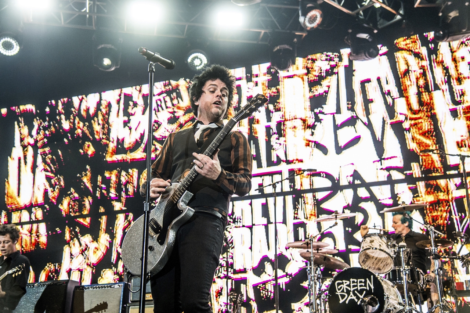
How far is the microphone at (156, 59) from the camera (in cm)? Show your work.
Edges: (138, 50), (175, 66)
Physical span parallel to the image plane: about 16.9 cm
Apparent span = sqrt((175 - 138)^2 + (66 - 50)^2) = 40 px
Focal length: about 680 px
Distance = focal length * physical span / apparent span = 680 * 16.9 / 40 = 287.3 cm
